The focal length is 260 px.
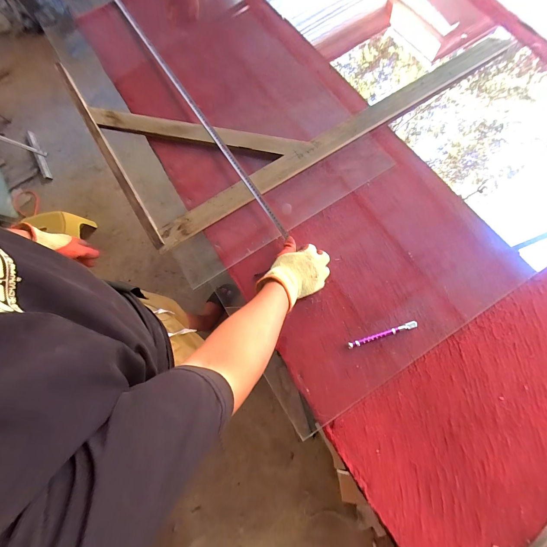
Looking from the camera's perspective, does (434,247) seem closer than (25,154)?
Yes

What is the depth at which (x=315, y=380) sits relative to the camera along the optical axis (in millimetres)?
595

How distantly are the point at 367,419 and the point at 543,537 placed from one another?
37.3 centimetres

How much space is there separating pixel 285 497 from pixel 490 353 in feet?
4.017

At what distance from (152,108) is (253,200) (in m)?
0.711

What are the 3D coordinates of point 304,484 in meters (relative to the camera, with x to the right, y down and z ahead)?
(0.151, 1.046, 1.280)

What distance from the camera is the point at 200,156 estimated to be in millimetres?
754

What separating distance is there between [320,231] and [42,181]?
2151 millimetres

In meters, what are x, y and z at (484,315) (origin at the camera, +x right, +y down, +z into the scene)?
(0.505, 0.100, 0.620)

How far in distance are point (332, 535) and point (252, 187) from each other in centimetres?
159.8

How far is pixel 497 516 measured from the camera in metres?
0.522

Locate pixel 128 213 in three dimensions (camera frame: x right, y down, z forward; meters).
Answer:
(-0.914, -0.376, 1.629)

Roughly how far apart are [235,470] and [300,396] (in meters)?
0.503

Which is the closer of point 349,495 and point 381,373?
point 381,373

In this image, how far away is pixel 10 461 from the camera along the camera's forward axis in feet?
0.458

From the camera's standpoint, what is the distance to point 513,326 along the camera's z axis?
61.4 cm

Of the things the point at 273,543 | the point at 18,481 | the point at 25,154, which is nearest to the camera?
the point at 18,481

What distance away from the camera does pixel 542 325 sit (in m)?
0.615

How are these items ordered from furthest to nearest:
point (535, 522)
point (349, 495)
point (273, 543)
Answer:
point (273, 543) → point (349, 495) → point (535, 522)

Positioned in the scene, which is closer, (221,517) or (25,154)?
(221,517)

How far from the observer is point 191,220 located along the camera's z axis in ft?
2.225

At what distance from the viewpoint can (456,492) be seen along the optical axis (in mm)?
528

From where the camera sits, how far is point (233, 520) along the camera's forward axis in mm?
1255
